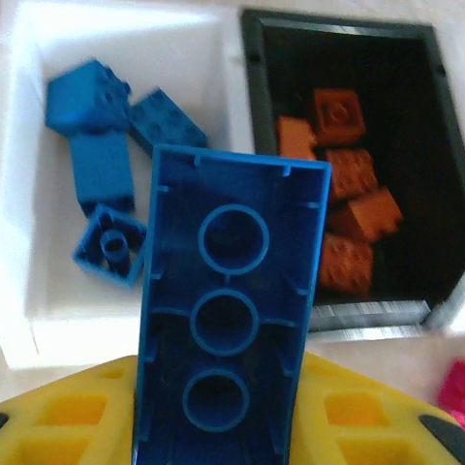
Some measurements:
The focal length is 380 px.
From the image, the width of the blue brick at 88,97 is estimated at 1.9 inches.
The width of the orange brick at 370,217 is 1.1 inches.
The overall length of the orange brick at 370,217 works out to 1.6 inches.
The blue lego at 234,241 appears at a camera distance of 3.3 inches.
